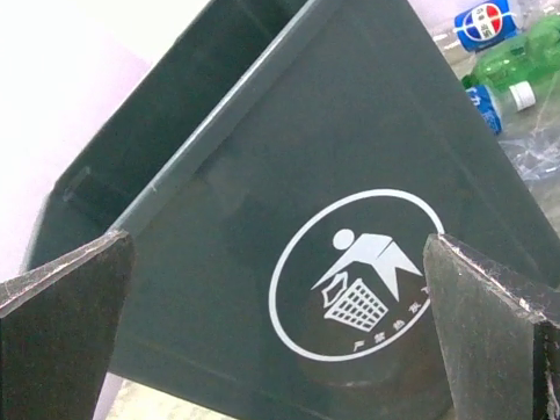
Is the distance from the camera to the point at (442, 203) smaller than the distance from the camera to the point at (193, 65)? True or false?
True
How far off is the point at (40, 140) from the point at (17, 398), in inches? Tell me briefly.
~37.0 in
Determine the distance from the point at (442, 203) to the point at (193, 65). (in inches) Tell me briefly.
Just about 11.2 in.
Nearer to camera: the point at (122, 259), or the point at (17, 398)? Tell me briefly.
The point at (17, 398).
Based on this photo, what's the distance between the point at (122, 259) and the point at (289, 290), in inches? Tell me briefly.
Best guess: 7.1 in.
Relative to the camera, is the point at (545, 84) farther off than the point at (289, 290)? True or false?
True
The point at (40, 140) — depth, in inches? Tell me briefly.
It's about 36.6 in away.
